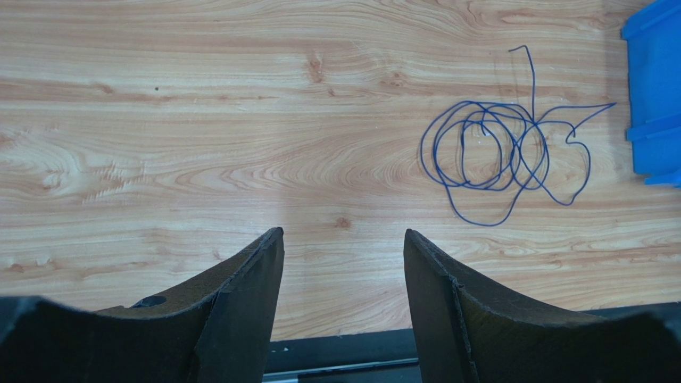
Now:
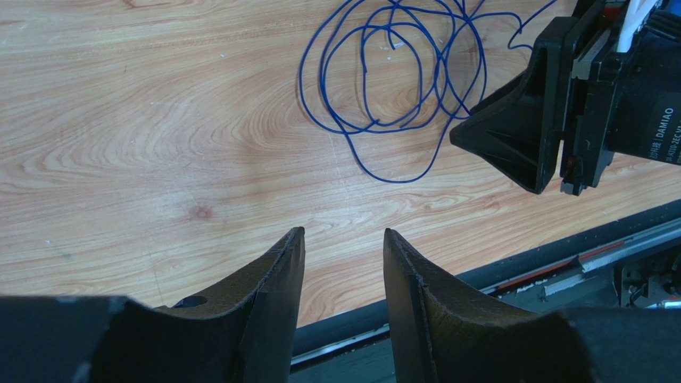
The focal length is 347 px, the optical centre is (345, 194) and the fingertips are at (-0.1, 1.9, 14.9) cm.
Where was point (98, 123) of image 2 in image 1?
[298, 155]
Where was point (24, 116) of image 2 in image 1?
[263, 145]
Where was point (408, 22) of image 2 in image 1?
[493, 121]
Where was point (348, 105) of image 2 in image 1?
[450, 168]
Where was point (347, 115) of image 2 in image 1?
[448, 174]
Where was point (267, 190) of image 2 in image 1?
[389, 216]
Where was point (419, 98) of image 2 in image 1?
[499, 170]
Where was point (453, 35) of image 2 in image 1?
[524, 132]
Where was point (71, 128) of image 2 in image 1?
[283, 156]
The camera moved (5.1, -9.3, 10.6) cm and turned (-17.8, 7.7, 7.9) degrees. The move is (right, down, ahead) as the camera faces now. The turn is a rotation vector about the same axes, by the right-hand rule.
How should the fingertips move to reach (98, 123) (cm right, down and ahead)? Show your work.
Same point in image 1: (298, 155)
Lens distortion: small
Without the rotation = (298, 155) rotated by (17.8, -7.7, -7.9) degrees = (229, 47)
Shift in x = 229 - 98 = 131 px
Pixels from centre = 229 - 345 = -116 px
Depth = (focal length * move right - pixels from centre * move ahead) / shift = (347 * 5.1 - (-116) * 10.6) / 131 = (1769.7 - (-1229.6)) / 131 = 2999.3 / 131 = 22.9 cm
Right of the camera: about -16.5 cm
Down from the camera: about -4.8 cm
From the fingertips = (right, down, depth) - fingertips = (-16.5, -4.8, 22.9) - (-0.1, 1.9, 14.9) = (-16.4, -6.7, 8.0) cm
Between the fingers? no
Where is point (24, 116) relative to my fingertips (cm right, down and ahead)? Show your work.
Same point in image 1: (263, 145)
Lens distortion: small
Without the rotation = (263, 145) rotated by (17.8, -7.7, -7.9) degrees = (186, 39)
Shift in x = 186 - 24 = 162 px
Pixels from centre = 186 - 345 = -159 px
Depth = (focal length * move right - pixels from centre * move ahead) / shift = (347 * 5.1 - (-159) * 10.6) / 162 = (1769.7 - (-1685.4)) / 162 = 3455.1 / 162 = 21.3 cm
Right of the camera: about -20.0 cm
Down from the camera: about -4.9 cm
From the fingertips = (right, down, depth) - fingertips = (-20.0, -4.9, 21.3) - (-0.1, 1.9, 14.9) = (-19.9, -6.8, 6.4) cm
Between the fingers? no
